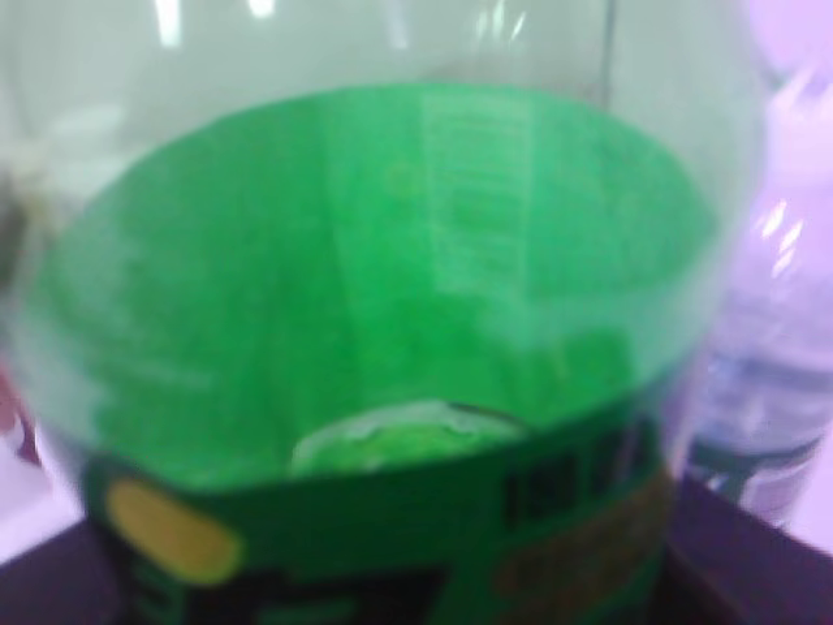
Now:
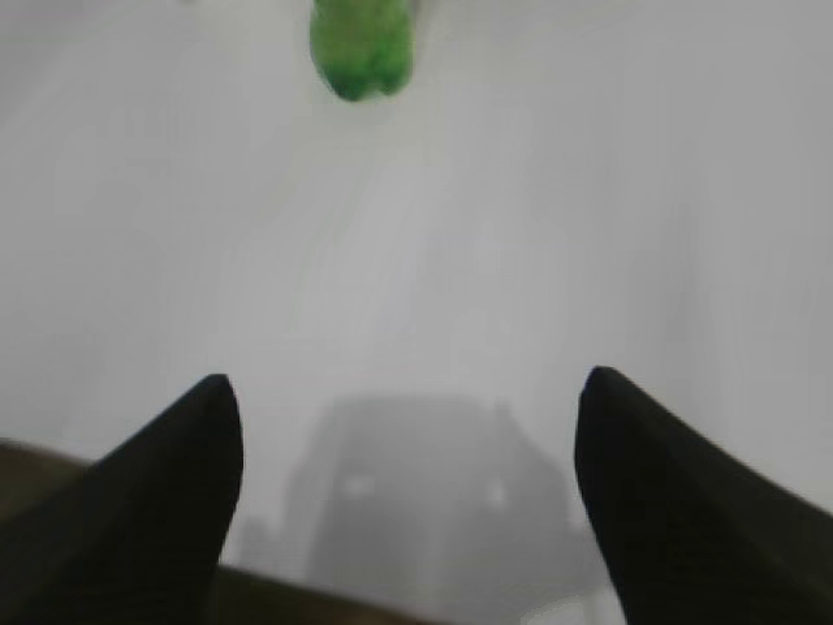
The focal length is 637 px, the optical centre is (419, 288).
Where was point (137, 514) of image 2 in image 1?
on the gripper
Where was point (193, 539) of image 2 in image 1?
on the gripper
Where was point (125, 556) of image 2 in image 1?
on the gripper
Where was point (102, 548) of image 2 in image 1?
on the gripper
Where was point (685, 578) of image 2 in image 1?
on the gripper
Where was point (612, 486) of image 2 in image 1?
on the gripper
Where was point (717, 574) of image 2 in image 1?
on the gripper
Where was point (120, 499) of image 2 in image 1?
on the gripper
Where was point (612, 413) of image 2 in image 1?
on the gripper
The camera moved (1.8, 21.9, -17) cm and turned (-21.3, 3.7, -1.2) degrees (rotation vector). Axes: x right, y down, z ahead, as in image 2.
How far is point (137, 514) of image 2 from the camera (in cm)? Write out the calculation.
Same point in image 1: it moves with the camera, so can't triangulate
Depth: about 8.0 cm
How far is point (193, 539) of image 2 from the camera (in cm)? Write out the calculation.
Same point in image 1: it moves with the camera, so can't triangulate
Depth: about 9.8 cm
